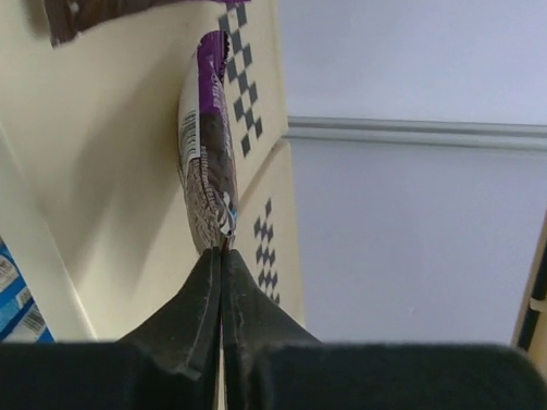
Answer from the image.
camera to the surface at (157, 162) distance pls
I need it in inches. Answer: 7.6 inches.
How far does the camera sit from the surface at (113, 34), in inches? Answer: 6.1 inches.
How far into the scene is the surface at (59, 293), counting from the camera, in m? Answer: 0.153 metres.
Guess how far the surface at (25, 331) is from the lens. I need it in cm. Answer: 36.9 centimetres.
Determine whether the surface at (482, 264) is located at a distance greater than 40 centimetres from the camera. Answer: Yep.
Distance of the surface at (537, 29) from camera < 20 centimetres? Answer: Nope.
